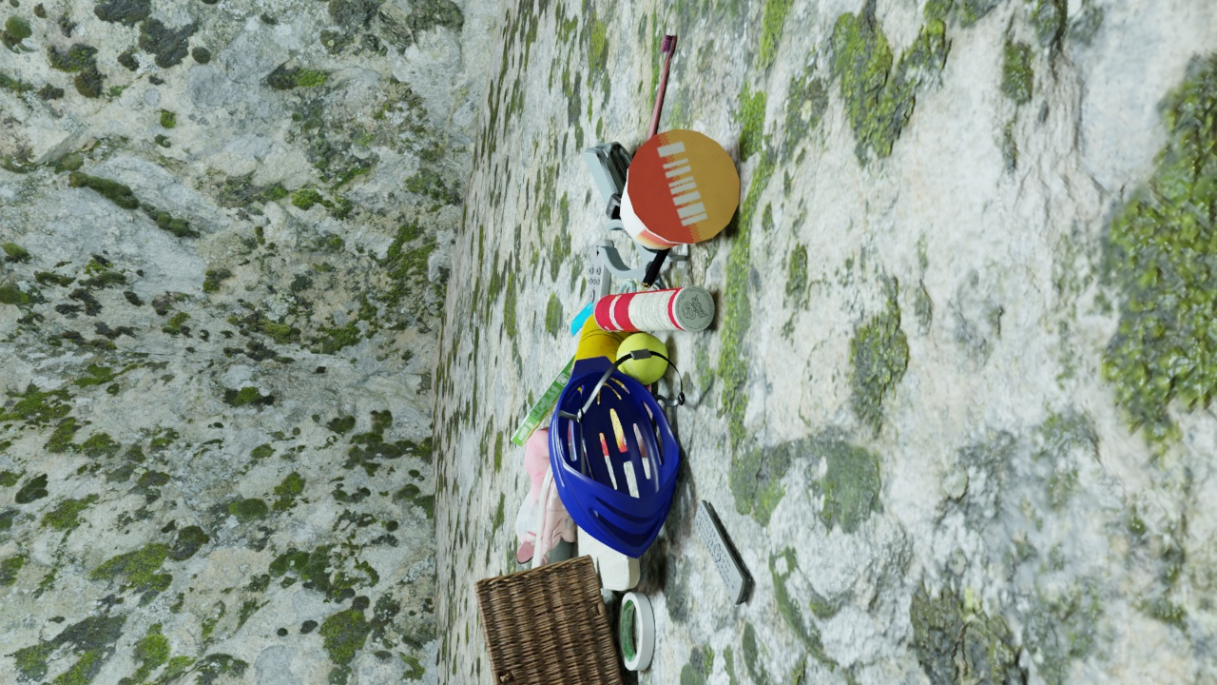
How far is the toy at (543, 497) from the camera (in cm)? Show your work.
Endpoints: (543, 427), (546, 563)
Real span ≈ 21.9 cm
Span in pixels = √((546 - 543)² + (563 - 427)²) = 136 px
Focal length ≈ 870 px
Distance from the camera = focal length × real span / span in pixels = 870 × 21.9 / 136 = 140.1 cm
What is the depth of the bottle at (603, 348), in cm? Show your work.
Endpoints: (596, 322), (573, 375)
Real span ≈ 7.9 cm
Span in pixels = √((596 - 573)² + (375 - 322)²) = 58 px
Distance from the camera = focal length × real span / span in pixels = 870 × 7.9 / 58 = 118.5 cm
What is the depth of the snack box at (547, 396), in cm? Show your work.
Endpoints: (575, 361), (512, 442)
Real span ≈ 16.9 cm
Span in pixels = √((575 - 512)² + (442 - 361)²) = 103 px
Distance from the camera = focal length × real span / span in pixels = 870 × 16.9 / 103 = 142.7 cm
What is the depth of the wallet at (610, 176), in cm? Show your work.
Endpoints: (596, 144), (620, 196)
Real span ≈ 8.3 cm
Span in pixels = √((620 - 596)² + (196 - 144)²) = 57 px
Distance from the camera = focal length × real span / span in pixels = 870 × 8.3 / 57 = 126.7 cm
